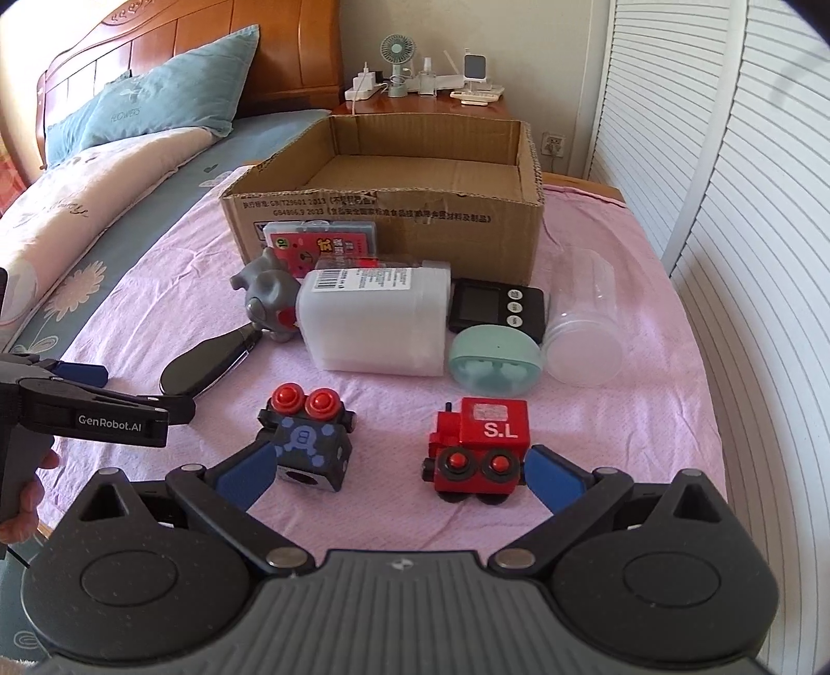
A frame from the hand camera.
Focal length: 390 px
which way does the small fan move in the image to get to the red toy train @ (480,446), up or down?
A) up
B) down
B

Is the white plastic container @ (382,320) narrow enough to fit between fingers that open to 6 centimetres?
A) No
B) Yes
A

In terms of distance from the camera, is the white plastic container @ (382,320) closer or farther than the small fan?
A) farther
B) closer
B

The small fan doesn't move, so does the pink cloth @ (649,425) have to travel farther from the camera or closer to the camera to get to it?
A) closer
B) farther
B

